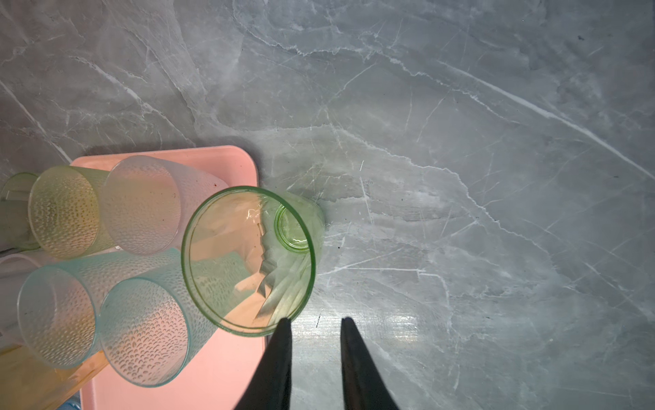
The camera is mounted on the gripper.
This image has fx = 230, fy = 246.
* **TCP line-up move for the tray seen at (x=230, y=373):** left 11.6 centimeters and down 22.6 centimeters
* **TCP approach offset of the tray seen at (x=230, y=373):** 10.6 centimeters
